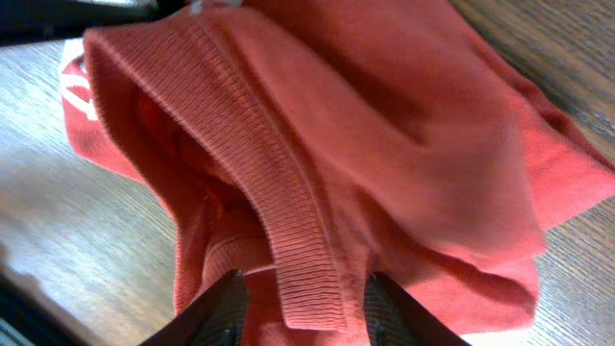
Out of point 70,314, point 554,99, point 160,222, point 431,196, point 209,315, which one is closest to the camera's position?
point 209,315

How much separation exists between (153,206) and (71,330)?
0.16 m

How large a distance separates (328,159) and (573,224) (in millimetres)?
135

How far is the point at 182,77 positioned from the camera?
0.08 metres

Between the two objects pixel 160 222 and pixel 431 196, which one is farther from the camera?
pixel 160 222

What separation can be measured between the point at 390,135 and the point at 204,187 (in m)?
0.07

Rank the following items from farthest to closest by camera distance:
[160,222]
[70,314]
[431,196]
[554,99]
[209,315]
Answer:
[70,314] → [160,222] → [554,99] → [431,196] → [209,315]

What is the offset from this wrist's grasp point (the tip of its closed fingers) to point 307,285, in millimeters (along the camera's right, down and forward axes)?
(1, 0, 1)

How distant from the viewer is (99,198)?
0.711 feet

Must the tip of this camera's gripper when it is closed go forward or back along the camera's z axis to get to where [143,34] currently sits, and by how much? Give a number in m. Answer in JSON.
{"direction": "back", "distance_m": 0.018}

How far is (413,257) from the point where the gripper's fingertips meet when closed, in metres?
0.04

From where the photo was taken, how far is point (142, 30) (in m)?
0.08

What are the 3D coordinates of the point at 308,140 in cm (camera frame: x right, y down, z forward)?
(0.1, -0.9, 8.7)

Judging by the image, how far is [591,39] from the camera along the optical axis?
12.7cm

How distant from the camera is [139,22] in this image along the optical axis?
0.11m

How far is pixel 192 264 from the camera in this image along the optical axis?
0.12 metres

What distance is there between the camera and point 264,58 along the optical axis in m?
0.08

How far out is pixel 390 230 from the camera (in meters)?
0.10

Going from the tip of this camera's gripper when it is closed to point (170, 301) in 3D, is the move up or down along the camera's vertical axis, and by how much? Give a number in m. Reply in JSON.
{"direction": "down", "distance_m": 0.058}

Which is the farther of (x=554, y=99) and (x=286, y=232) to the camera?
(x=554, y=99)

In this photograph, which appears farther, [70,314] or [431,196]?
[70,314]

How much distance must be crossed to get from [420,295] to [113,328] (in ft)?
0.82

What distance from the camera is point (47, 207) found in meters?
0.23

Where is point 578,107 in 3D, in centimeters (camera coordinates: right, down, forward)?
(11.8, -2.8, 13.4)

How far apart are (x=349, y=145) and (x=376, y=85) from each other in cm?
1.9

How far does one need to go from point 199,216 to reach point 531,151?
123 millimetres

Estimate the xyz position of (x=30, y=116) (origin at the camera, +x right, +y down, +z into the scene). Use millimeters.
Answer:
(-192, -39, 215)
